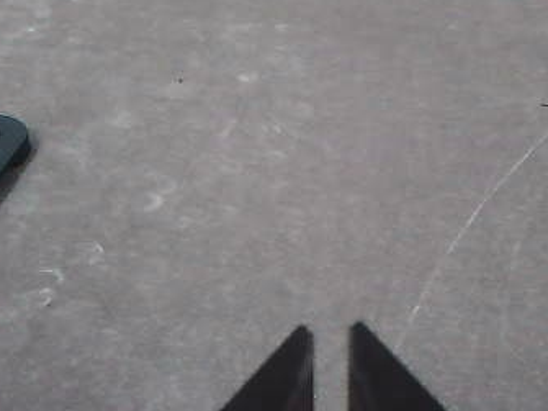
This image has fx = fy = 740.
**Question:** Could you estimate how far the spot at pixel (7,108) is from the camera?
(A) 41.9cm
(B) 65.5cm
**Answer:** A

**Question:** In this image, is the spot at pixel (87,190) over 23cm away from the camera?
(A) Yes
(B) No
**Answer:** A

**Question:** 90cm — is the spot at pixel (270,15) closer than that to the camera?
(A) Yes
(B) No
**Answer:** A

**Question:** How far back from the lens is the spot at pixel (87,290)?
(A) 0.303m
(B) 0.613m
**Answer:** A

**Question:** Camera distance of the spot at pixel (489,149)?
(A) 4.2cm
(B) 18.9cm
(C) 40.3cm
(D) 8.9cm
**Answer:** C

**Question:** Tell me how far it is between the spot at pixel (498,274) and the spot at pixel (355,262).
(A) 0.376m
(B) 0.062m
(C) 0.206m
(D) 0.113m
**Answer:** B

